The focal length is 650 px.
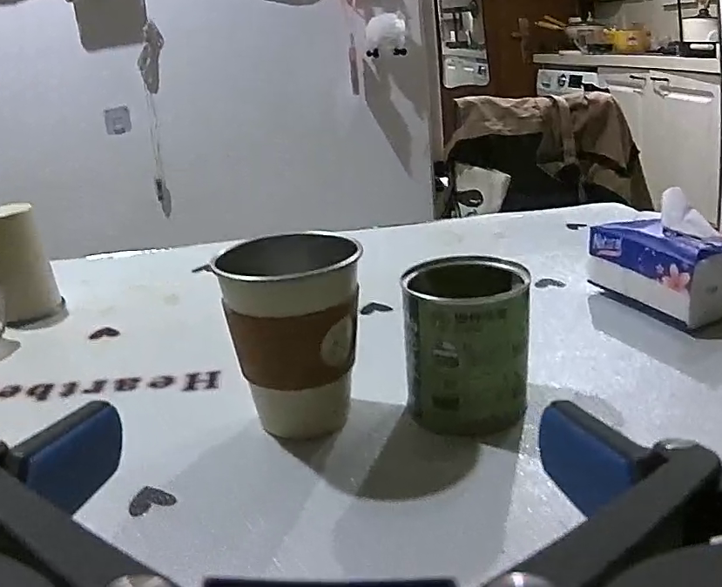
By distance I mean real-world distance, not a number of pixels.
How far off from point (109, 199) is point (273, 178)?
0.35 m

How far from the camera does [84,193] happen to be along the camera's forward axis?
1282mm

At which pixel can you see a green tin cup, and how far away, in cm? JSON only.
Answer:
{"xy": [466, 347], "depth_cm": 33.4}

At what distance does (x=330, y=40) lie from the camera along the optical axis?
124.0cm

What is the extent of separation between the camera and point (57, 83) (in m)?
1.20

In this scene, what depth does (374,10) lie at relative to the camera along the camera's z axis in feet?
4.00

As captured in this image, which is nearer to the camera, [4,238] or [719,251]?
[719,251]

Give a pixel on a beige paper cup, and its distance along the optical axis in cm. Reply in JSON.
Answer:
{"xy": [18, 261], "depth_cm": 53.8}

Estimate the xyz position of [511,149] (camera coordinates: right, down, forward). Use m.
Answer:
(0.319, -0.300, 1.319)

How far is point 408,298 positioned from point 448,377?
0.05 metres

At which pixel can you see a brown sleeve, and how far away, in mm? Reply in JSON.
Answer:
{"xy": [291, 339], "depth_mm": 333}

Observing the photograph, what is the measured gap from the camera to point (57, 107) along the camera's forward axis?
3.986ft

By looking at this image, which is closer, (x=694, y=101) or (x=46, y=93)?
(x=46, y=93)

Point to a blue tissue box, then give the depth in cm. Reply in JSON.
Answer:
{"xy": [674, 264], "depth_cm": 42.7}

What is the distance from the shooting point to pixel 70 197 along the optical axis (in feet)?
4.20

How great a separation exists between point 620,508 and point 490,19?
357.7 centimetres

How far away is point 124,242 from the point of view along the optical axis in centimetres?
132.6

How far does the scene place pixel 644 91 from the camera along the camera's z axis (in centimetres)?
221.7

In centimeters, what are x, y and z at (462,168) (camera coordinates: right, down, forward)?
(22.0, -26.6, 136.2)
